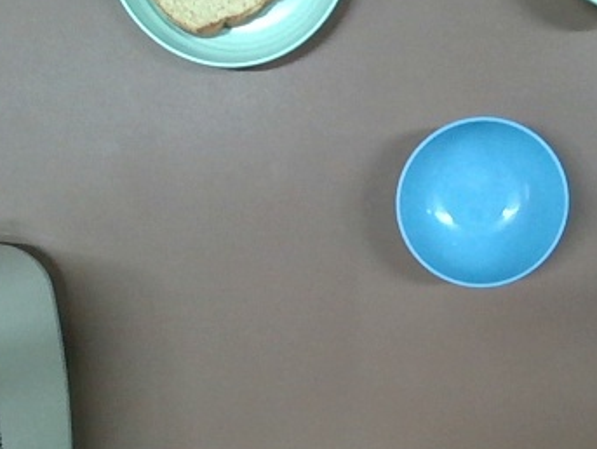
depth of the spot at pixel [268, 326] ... 61.8 centimetres.
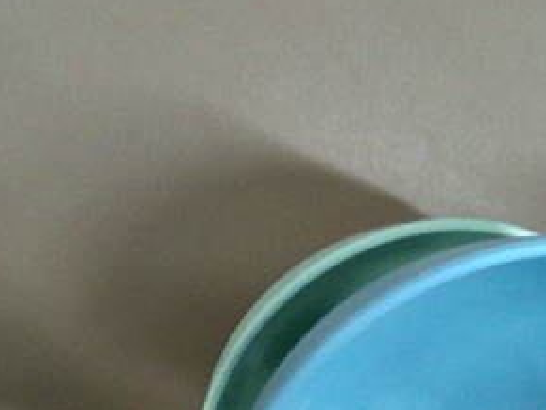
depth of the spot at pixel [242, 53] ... 22.4 centimetres.
